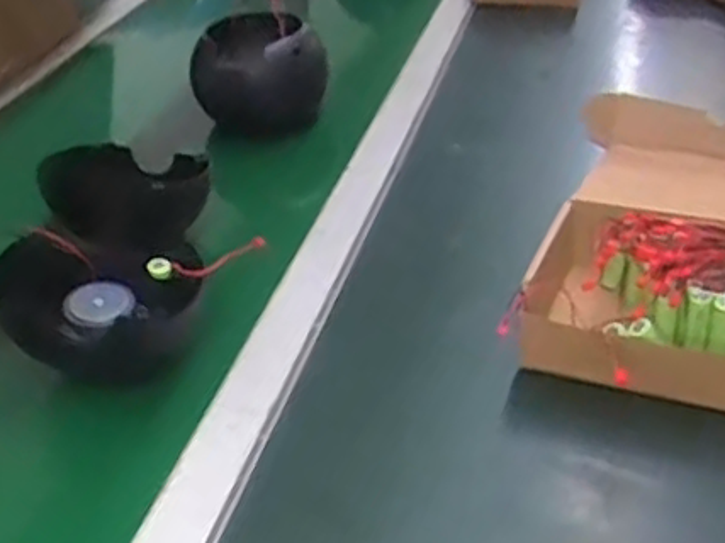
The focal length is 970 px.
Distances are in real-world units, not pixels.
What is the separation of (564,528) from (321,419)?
173 millimetres

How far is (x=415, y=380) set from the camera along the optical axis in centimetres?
67.1

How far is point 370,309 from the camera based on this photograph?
2.315 feet

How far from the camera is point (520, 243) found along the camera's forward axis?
813mm

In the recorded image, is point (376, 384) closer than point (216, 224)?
Yes

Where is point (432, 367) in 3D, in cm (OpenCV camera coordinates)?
(4.9, 6.7, 67.6)

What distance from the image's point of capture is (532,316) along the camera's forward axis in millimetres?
586

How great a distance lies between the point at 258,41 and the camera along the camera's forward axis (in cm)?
92.0

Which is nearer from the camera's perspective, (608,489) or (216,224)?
(608,489)

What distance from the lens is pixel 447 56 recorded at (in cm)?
104.7

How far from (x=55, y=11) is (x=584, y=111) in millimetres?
694

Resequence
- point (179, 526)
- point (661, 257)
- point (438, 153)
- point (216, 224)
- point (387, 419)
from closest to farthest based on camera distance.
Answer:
point (179, 526)
point (661, 257)
point (387, 419)
point (438, 153)
point (216, 224)

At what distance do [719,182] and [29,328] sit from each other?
53.4 centimetres

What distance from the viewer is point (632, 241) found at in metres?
0.61

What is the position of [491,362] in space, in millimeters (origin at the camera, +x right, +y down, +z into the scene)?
(91, 64, 682)

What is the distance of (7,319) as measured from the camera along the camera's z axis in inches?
24.18

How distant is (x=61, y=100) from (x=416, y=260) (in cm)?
66.7

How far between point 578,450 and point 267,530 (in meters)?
0.18

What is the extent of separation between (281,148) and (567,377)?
0.44 metres

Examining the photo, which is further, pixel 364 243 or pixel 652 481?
pixel 364 243

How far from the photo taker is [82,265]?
0.65 metres

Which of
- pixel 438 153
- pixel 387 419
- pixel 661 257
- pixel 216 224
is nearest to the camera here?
pixel 661 257

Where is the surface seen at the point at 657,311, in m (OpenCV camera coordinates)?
(0.182, 0.025, 0.592)
